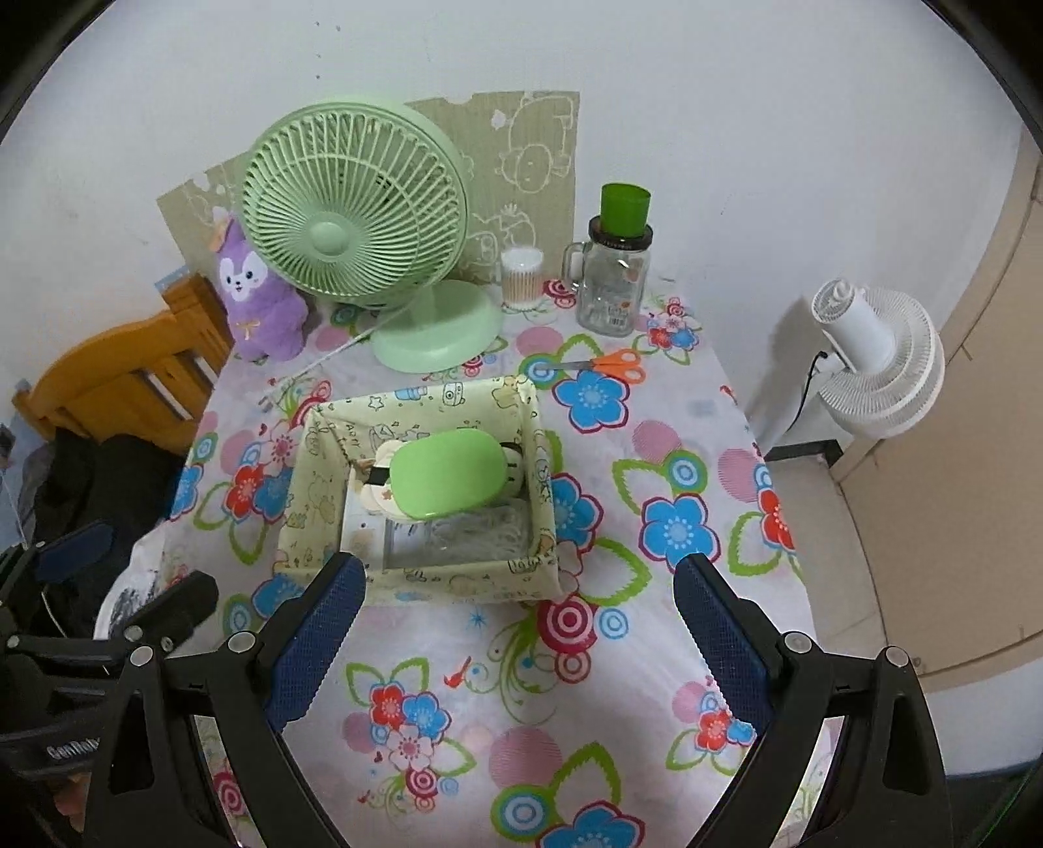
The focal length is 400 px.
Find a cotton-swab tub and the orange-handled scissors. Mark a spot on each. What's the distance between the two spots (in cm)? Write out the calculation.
Cotton-swab tub: pixel (522, 278), depth ≈ 47.0 cm
Orange-handled scissors: pixel (603, 366), depth ≈ 45.4 cm
Offset across the image ≈ 15.0 cm
Depth offset = 47.0 - 45.4 = 1.6 cm
Straight-line distance = √(offset across the image² + depth offset²) = √(15.0² + 1.6²) = 15.1 cm
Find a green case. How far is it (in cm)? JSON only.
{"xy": [450, 480], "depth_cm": 29.8}
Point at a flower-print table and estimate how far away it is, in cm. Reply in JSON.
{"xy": [685, 457], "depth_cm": 38.3}
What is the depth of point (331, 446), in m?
0.331
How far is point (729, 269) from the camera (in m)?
0.555
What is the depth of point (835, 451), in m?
1.116
